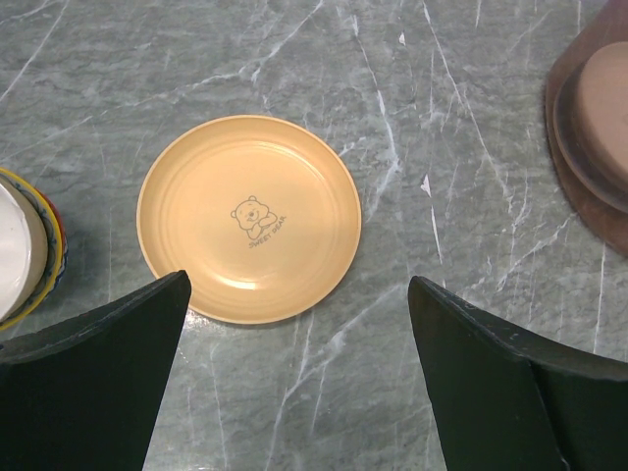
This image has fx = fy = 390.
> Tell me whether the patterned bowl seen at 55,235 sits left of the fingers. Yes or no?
Yes.
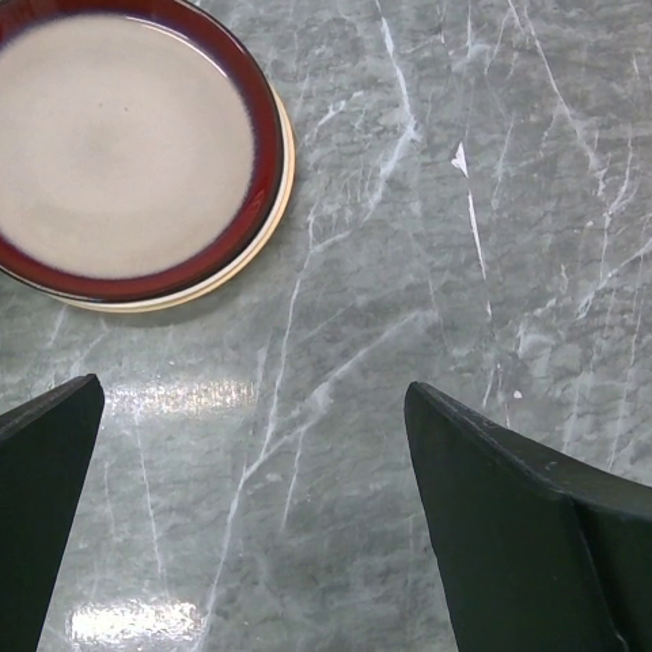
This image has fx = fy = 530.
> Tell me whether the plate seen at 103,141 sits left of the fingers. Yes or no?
Yes.
